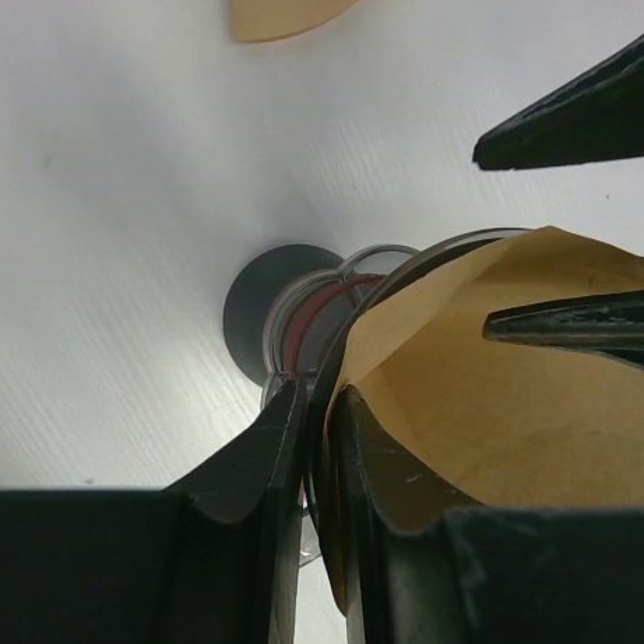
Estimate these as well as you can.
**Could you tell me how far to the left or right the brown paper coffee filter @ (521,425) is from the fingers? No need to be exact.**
Probably 0.06 m right.

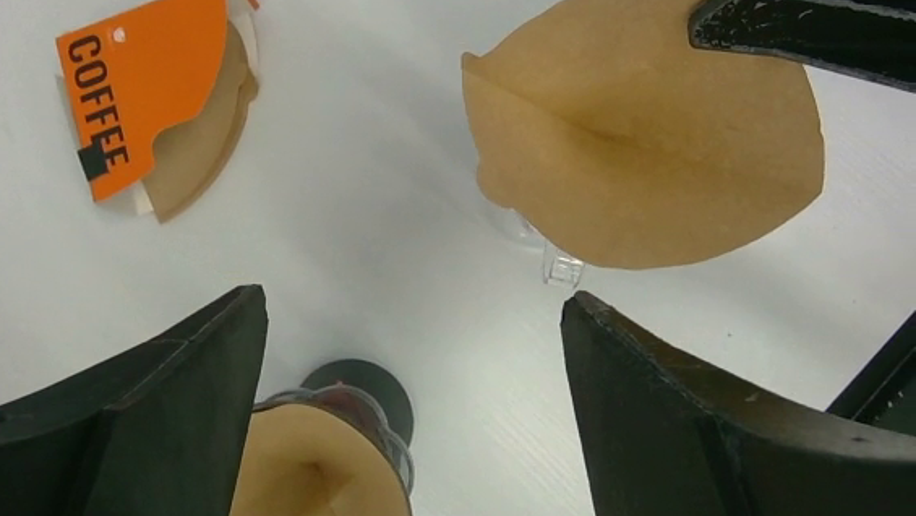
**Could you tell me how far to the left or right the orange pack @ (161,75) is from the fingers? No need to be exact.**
Probably 0.17 m left.

